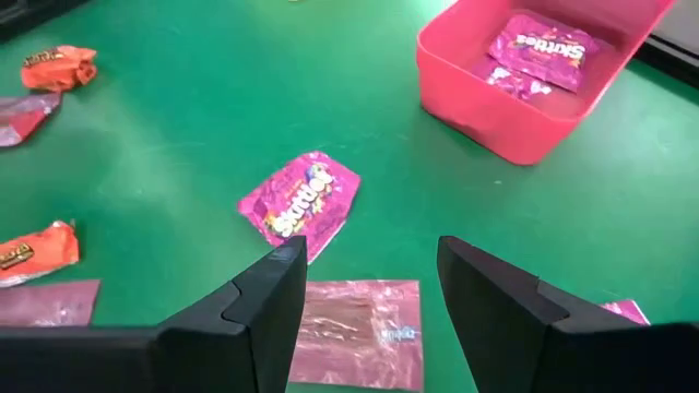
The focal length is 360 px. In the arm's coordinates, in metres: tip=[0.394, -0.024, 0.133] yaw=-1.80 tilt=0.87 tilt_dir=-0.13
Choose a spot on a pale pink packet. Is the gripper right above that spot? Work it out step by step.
Pale pink packet: at (360, 317)
Going straight down, the gripper lands at: (390, 326)
Gap right in the image: about -0.018 m
Gap up in the image: about 0.006 m
Image right, in the arm's axes = (cos(yaw), sin(yaw)) = (cos(-1.80), sin(-1.80)) = (-0.227, -0.974)
Image up, in the arm's axes = (-sin(yaw), cos(yaw)) = (0.974, -0.227)
Move = gap right * image right + gap up * image up = -0.018 * (-0.227, -0.974) + 0.006 * (0.974, -0.227) = (0.010, 0.016) m
Target = tip + move = (0.394, -0.024) + (0.010, 0.016) = (0.404, -0.008) m
Length of the move = sqrt(0.010^2 + 0.016^2) = 0.019 m
Lined up (within 0.02 m)? 0.019 < 0.02, so yes
